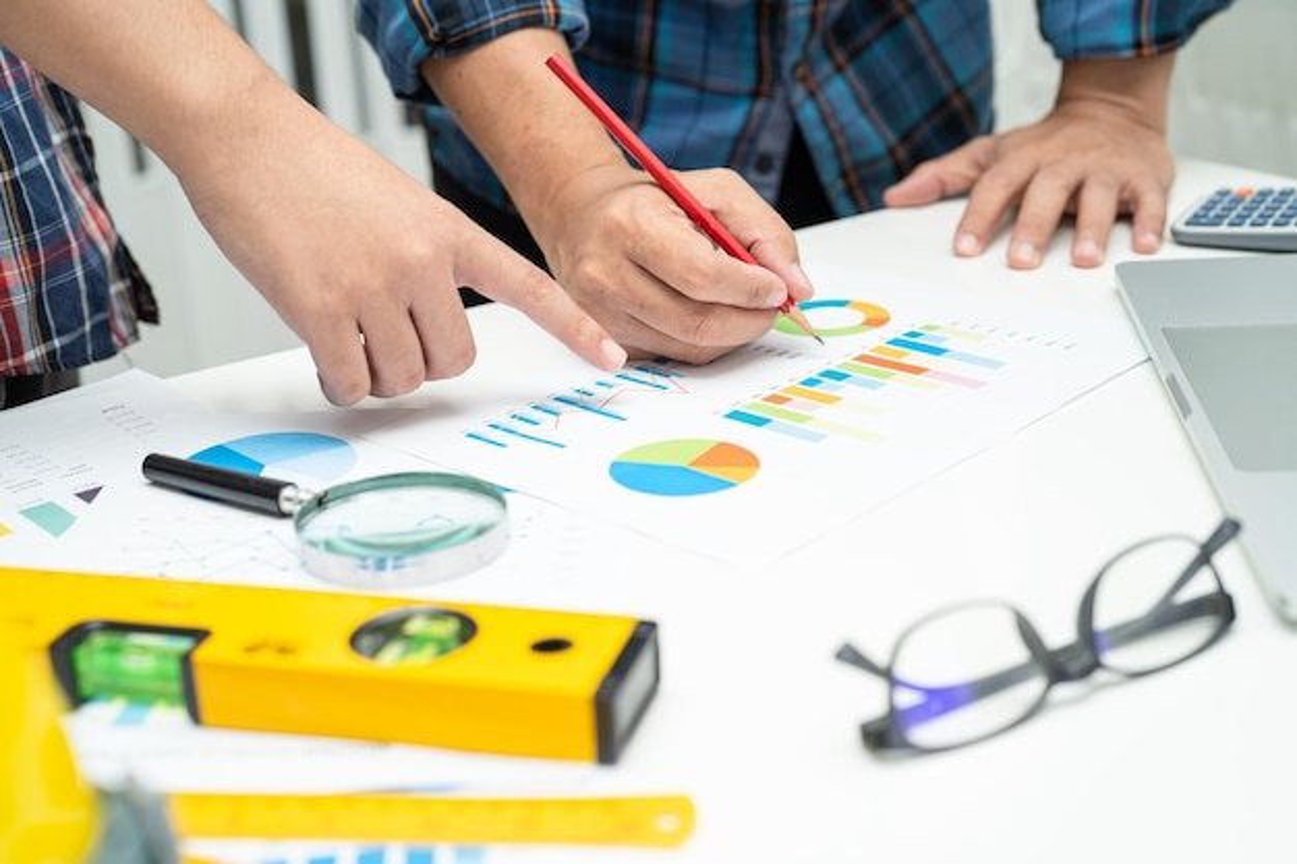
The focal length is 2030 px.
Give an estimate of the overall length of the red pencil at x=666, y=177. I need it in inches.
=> 7 inches
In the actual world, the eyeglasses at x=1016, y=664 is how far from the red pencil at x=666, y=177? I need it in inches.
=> 14 inches
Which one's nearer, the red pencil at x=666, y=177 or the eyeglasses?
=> the eyeglasses
